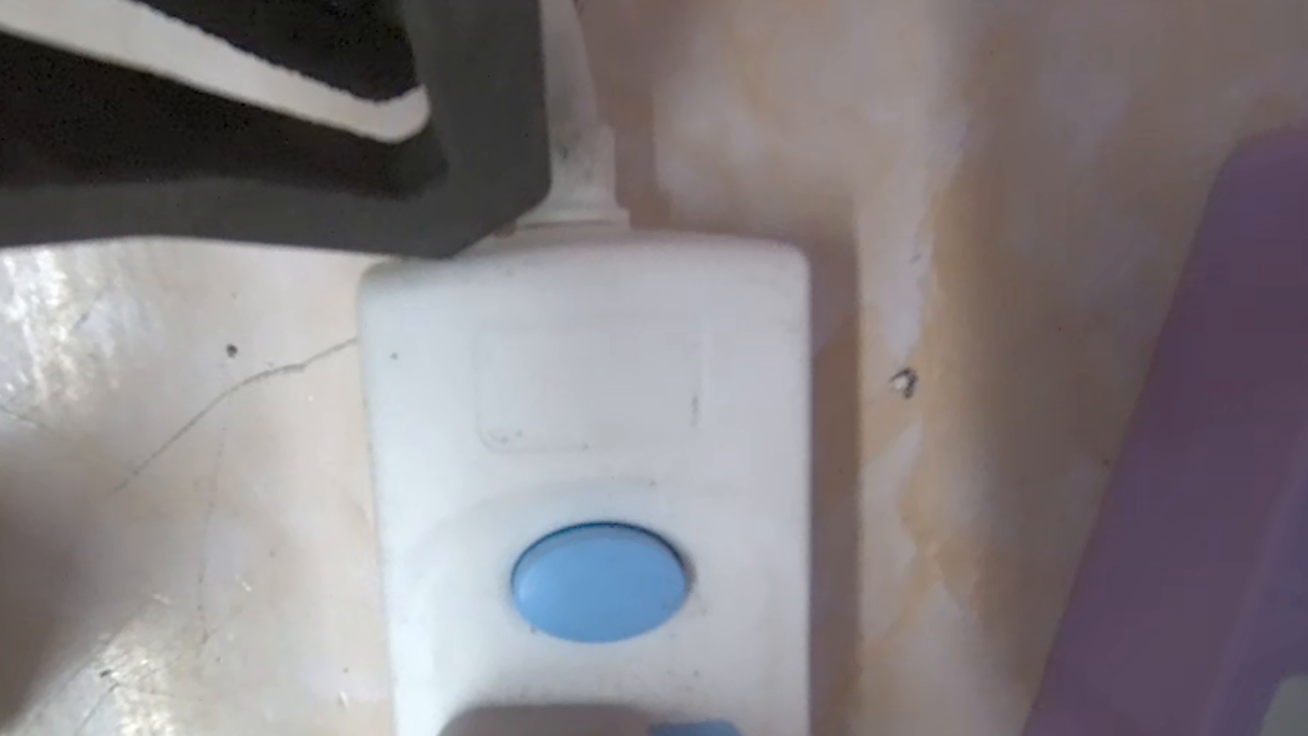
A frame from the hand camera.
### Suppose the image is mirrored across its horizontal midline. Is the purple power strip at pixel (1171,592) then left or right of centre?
Right

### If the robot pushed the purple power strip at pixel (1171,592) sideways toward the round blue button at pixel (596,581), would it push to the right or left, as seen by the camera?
Left

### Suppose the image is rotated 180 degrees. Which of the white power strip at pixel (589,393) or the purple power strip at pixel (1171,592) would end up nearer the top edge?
The purple power strip

